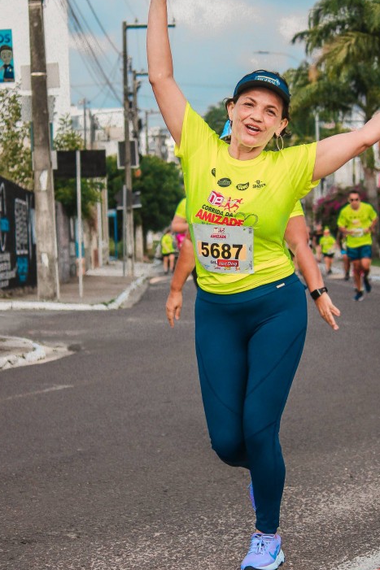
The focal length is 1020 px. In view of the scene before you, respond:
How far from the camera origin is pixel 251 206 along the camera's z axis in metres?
3.99

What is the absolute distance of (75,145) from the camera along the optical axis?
1291 inches

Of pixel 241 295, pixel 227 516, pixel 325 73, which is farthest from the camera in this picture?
pixel 325 73

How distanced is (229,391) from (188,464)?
203cm

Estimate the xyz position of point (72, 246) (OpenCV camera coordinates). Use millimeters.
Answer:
(-4289, -1402, 37578)

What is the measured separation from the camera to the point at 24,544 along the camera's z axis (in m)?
4.51

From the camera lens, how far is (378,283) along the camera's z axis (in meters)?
27.6

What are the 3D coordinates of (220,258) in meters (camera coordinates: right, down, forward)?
(0.12, -0.10, 4.05)

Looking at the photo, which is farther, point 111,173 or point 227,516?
point 111,173

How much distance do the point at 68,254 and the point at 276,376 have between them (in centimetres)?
3223

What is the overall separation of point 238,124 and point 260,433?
1.22m

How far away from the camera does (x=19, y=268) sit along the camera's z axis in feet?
81.5

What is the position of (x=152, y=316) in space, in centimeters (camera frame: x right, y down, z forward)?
(-66, 56, 1797)

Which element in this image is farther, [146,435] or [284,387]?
[146,435]

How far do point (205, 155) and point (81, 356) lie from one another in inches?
322

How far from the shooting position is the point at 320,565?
4.10 m

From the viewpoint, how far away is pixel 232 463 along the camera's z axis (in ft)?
13.9

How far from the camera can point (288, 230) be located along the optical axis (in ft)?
14.5

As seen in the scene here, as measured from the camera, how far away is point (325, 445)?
6442 mm

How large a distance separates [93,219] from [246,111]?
1813 inches

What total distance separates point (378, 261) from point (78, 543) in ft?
128

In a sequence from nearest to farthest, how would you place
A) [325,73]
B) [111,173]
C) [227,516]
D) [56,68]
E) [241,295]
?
1. [241,295]
2. [227,516]
3. [56,68]
4. [325,73]
5. [111,173]
